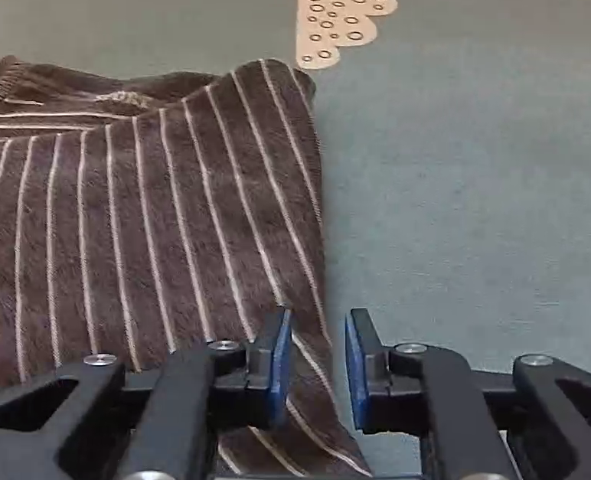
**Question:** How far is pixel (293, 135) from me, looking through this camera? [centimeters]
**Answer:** 27.0 centimeters

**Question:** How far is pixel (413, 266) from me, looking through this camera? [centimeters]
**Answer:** 24.0 centimeters

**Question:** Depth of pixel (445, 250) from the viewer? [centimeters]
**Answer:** 24.6 centimeters

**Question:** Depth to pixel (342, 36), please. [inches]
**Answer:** 13.6 inches

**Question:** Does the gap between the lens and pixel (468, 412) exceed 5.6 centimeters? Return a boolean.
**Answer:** true

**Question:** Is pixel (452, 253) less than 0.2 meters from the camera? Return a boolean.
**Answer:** false

